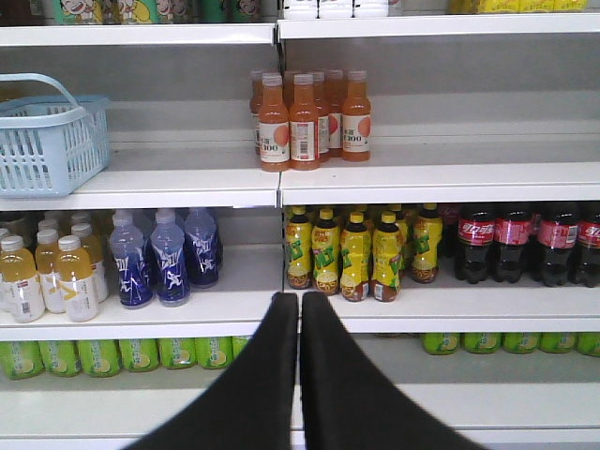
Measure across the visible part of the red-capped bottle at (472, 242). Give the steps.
Real size ≈ 6.9 cm
Endpoints: (459, 241), (490, 244)
Size in pixels = √((490 - 459)² + (244 - 241)²) = 31 px
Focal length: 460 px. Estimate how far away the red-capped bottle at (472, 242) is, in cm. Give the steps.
Distance from the camera = focal length × real size / size in pixels = 460 × 6.9 / 31 = 102.4 cm
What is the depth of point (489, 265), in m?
1.115
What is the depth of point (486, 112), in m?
1.172
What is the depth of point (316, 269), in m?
0.936
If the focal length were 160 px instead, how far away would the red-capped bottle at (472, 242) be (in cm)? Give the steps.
Distance from the camera = focal length × real size / size in pixels = 160 × 6.9 / 31 = 35.6 cm
